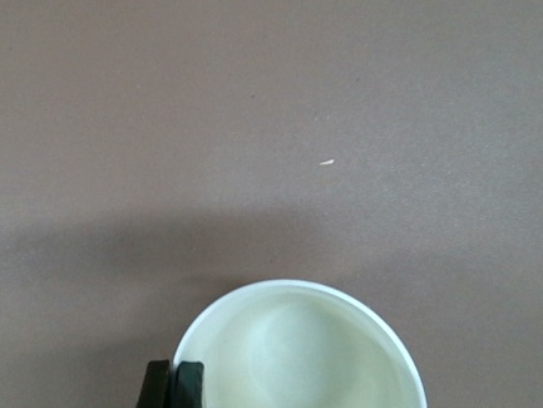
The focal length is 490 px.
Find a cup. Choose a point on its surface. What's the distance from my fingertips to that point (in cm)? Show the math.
Where the fingertips would meet: pixel (174, 388), depth ~ 16.4 cm
Cup: pixel (296, 354), depth ~ 21.5 cm
Ahead = object depth - fingertip depth = 21.5 - 16.4 = 5.1 cm
Right of the fingertips ~ 5.1 cm
Down from the fingertips ~ 0.4 cm
Distance = sqrt(ahead**2 + right**2 + down**2) = sqrt(5.1**2 + 5.1**2 + 0.4**2) = 7.2 cm
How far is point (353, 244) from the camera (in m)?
0.220
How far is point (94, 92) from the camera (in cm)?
24.1
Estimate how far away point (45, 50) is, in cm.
24.6
